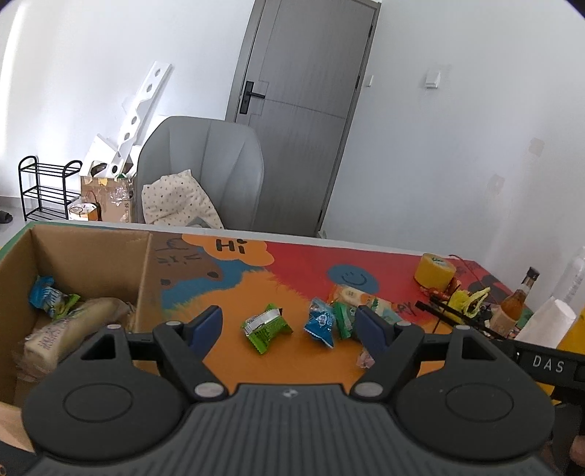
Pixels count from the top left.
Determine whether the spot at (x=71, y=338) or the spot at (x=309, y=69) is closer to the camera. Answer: The spot at (x=71, y=338)
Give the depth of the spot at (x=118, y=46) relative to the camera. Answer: Roughly 1203 millimetres
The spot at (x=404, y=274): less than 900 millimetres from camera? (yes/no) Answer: Yes
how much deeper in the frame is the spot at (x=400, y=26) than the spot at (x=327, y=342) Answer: Roughly 869 millimetres
